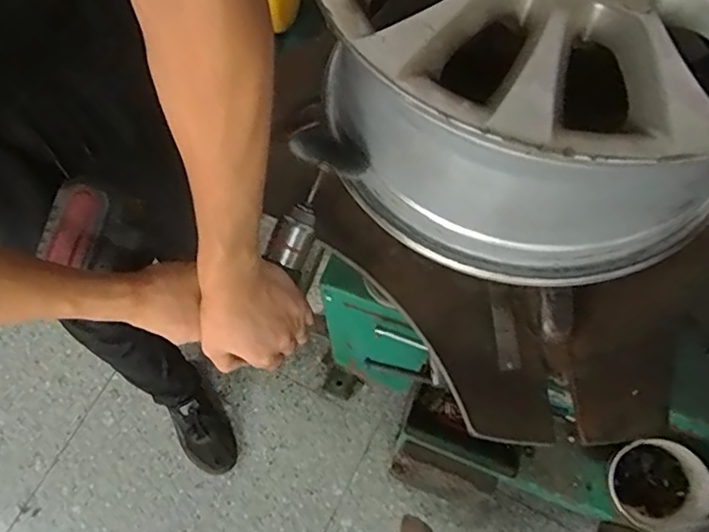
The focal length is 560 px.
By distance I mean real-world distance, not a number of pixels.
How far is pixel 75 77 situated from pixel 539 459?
81.4 cm

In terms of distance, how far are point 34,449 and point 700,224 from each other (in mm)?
1330

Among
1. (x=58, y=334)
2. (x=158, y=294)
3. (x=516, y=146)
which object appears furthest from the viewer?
(x=58, y=334)

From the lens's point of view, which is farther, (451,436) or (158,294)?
(451,436)

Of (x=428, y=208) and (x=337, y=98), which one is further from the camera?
(x=337, y=98)

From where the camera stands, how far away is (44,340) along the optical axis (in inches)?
52.24

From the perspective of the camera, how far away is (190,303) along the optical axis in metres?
0.52

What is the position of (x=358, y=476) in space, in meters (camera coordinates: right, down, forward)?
(0.007, 0.448, 1.185)

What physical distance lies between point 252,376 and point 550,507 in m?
0.69

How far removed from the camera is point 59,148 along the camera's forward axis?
0.56 meters

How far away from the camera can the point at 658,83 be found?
1.279 feet

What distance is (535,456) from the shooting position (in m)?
0.88

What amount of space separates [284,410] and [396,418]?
251 millimetres

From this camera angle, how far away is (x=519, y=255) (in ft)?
1.75

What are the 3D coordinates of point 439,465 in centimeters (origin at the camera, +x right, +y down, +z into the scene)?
(11.4, 27.1, 76.3)

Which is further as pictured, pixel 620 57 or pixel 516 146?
pixel 620 57

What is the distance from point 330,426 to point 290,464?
119 mm

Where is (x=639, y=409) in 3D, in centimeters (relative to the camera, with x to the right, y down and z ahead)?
(25.9, 13.3, 53.1)

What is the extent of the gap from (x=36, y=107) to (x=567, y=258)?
517 millimetres

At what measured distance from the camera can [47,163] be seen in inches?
22.08

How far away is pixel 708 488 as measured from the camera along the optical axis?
746 mm

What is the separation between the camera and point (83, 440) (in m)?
1.23

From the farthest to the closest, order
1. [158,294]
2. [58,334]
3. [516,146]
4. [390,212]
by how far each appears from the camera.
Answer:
[58,334], [390,212], [158,294], [516,146]
